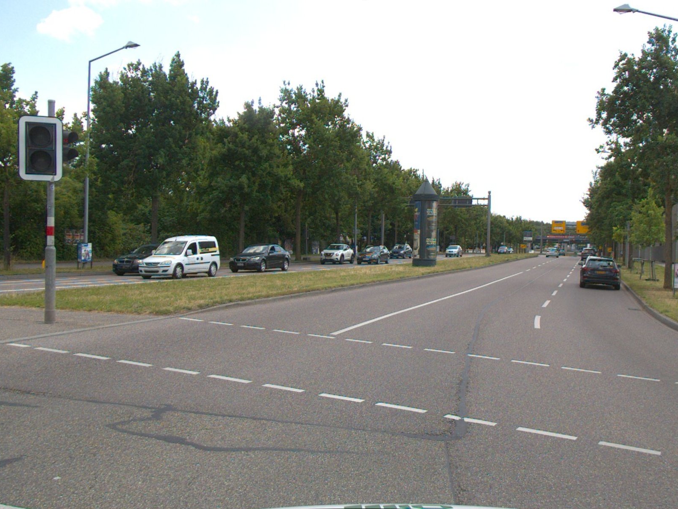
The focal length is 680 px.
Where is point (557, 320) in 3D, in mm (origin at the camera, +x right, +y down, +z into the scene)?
(4999, 1448, 15553)

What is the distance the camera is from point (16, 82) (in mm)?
27929

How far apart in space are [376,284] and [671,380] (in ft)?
52.6

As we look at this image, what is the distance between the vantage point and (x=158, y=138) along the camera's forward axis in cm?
3824

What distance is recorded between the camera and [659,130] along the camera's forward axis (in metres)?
27.5

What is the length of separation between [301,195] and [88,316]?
4481 cm

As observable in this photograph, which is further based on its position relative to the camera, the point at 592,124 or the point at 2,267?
the point at 592,124

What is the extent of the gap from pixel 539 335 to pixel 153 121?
27670 millimetres

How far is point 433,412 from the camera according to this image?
21.2ft

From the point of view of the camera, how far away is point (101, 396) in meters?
6.44

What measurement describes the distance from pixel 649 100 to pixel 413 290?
13.4 m

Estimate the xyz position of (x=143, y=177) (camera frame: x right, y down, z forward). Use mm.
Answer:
(-10215, -3824, 36075)

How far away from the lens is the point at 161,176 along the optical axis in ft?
117

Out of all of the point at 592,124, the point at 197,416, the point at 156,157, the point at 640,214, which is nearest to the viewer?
the point at 197,416

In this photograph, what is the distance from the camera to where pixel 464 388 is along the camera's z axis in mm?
7632

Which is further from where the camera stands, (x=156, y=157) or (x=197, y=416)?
(x=156, y=157)

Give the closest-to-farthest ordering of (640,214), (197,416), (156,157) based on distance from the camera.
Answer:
1. (197,416)
2. (156,157)
3. (640,214)

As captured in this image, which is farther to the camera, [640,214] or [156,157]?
[640,214]

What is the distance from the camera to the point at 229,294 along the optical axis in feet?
52.7

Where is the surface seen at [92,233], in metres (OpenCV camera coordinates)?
(-14.66, -1.16, 41.15)

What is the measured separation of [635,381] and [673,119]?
2435cm

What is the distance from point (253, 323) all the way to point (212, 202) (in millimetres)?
33992

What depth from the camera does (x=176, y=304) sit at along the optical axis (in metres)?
13.7
